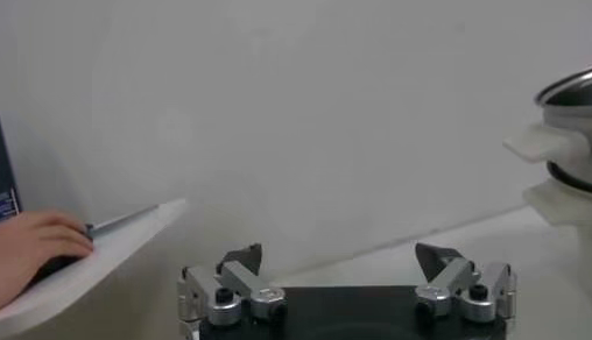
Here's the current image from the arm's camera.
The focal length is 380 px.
Prompt: Guess how far point (138, 226) is from the lens. Use inches. Digits only.
Response: 20.5

Prompt: Guess how far point (82, 263) is from the lens. Use inches. Digits only.
Response: 16.4

Prompt: Guess how far point (103, 73) is from the lens. Use inches. Digits only.
Response: 27.2

Prompt: Guess how far point (266, 11) is from the lens. Use inches. Digits only.
Response: 24.8

